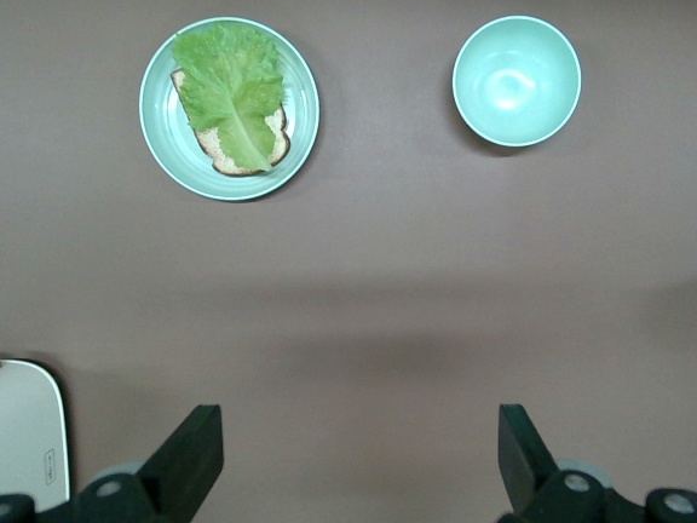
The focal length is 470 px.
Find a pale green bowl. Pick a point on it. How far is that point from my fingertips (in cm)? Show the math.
Where the fingertips would meet: pixel (361, 415), depth ≈ 16.4 cm
Pale green bowl: pixel (518, 81), depth ≈ 53.2 cm
Forward = object depth - fingertip depth = 53.2 - 16.4 = 36.8 cm
Right of the fingertips ≈ 15.5 cm
Down from the fingertips ≈ -24.0 cm
Distance = sqrt(forward^2 + right^2 + down^2) = sqrt(36.8^2 + 15.5^2 + (-24.0)^2) = 46.6 cm
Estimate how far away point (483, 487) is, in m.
0.592
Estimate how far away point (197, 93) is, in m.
0.515
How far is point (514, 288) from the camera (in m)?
0.568
